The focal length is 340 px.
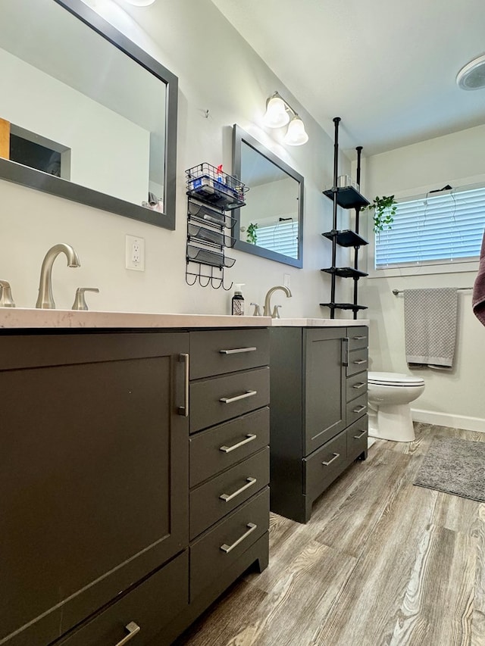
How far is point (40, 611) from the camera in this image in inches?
23.1

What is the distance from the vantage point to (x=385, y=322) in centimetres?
317

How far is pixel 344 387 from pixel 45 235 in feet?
4.98

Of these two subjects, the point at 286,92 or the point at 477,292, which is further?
the point at 286,92

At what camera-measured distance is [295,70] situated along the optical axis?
210cm

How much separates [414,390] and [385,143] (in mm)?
2169

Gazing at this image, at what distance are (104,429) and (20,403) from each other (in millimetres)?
168

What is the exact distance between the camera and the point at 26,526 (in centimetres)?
57

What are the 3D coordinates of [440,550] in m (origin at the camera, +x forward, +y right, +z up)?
(1.32, 0.78, -0.89)

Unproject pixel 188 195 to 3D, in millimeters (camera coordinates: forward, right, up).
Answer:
(1496, -241, 566)

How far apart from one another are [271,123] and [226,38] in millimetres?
463

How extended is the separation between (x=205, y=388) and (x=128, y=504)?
32 cm

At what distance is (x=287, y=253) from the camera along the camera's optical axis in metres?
2.21

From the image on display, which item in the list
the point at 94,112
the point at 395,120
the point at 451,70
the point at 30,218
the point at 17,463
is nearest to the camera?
the point at 17,463

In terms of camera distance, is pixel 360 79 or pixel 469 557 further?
pixel 360 79

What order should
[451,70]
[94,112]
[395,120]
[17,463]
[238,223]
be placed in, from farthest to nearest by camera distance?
[395,120] → [451,70] → [238,223] → [94,112] → [17,463]

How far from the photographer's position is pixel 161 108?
1386 mm

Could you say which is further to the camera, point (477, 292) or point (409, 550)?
point (409, 550)

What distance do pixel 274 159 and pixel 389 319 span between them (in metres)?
1.88

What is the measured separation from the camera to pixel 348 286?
324 cm

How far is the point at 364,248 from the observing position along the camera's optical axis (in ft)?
10.8

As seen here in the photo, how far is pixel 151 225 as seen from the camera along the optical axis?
4.38ft

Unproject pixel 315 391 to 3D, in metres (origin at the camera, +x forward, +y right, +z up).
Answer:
(1.52, 0.33, -0.31)
